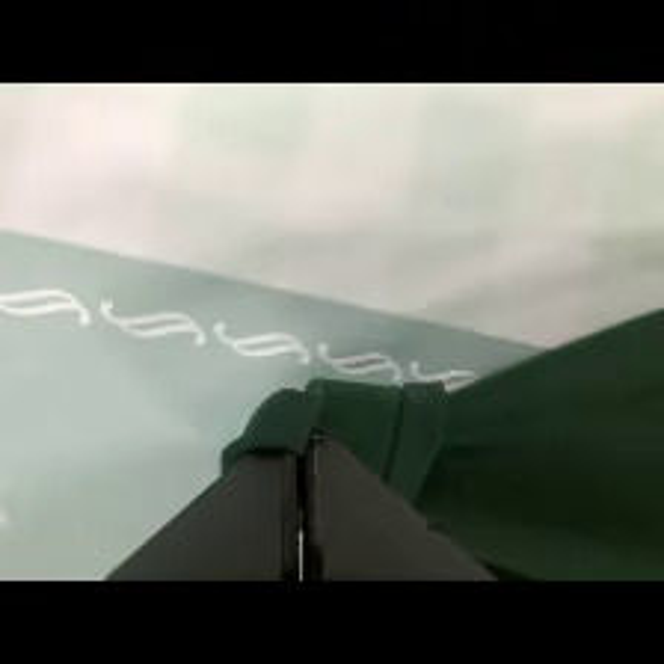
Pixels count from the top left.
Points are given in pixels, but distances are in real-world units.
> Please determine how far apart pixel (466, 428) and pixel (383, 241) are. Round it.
The straight-line distance between pixel (466, 428) and pixel (383, 241) is 0.07 m.
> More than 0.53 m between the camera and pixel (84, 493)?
no
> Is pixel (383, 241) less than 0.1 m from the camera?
no
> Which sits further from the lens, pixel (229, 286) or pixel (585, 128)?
Between pixel (585, 128) and pixel (229, 286), the greater distance from the camera belongs to pixel (585, 128).
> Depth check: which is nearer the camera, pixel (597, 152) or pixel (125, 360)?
Between pixel (125, 360) and pixel (597, 152), the nearer to the camera turns out to be pixel (125, 360).
